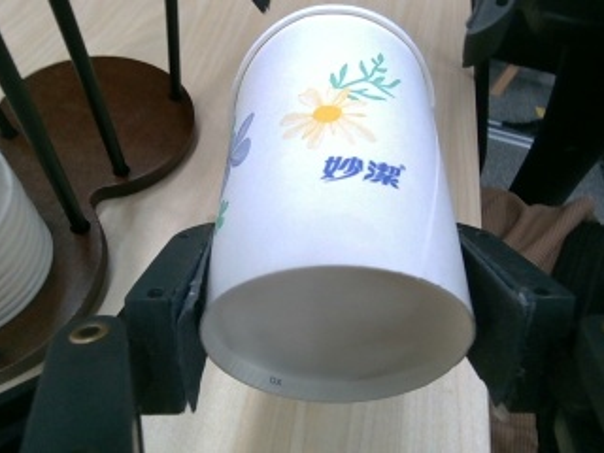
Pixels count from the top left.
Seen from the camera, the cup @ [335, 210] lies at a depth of 6 cm.
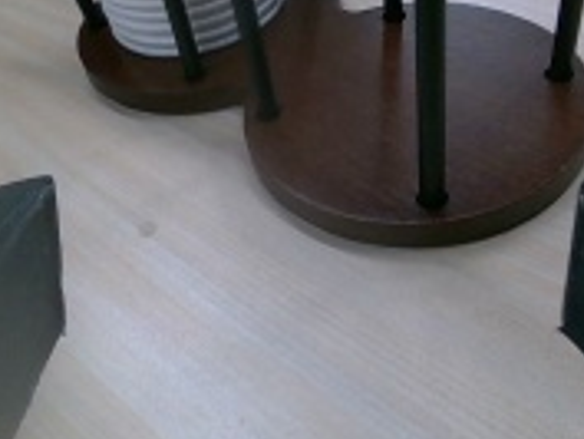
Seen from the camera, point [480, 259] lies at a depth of 19 cm.
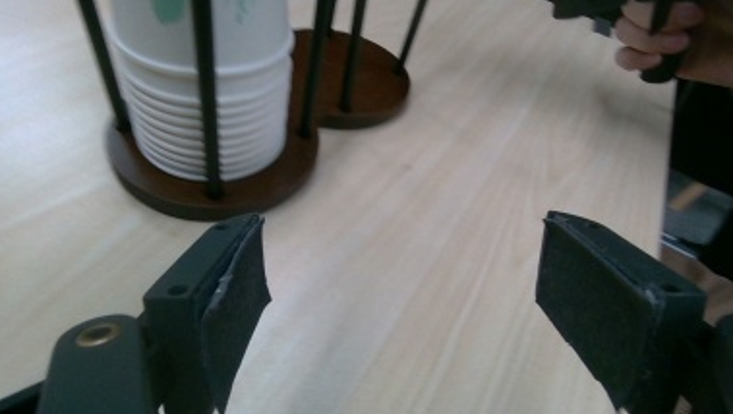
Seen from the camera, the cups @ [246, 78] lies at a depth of 17 cm.
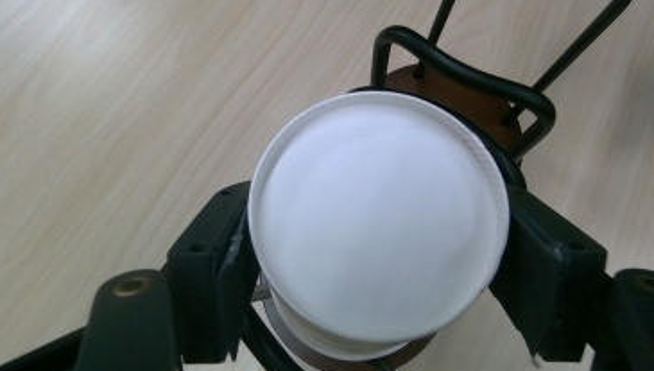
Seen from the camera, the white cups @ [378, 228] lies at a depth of 8 cm.
